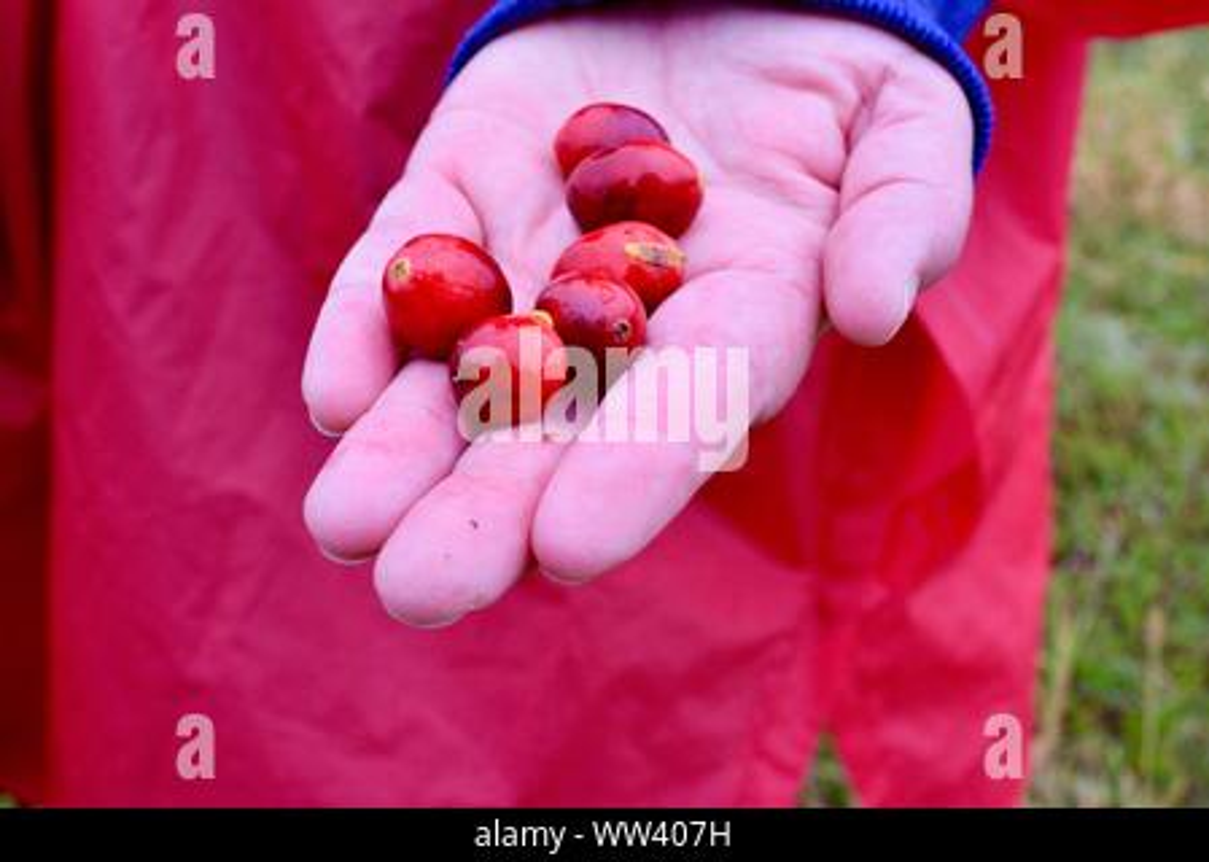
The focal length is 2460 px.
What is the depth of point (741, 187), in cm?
34.0
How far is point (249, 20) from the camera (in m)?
0.34
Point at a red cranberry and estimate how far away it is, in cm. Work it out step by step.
Location: (628, 259)
Edge pixels: (564, 251), (682, 268)
Apparent size = √((682 - 564)² + (268 - 251)²) = 119 px
Physical size ≈ 1.6 cm
Distance = focal length · physical size / apparent size = 2460 · 1.6 / 119 = 33.1 cm
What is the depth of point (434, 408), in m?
0.30
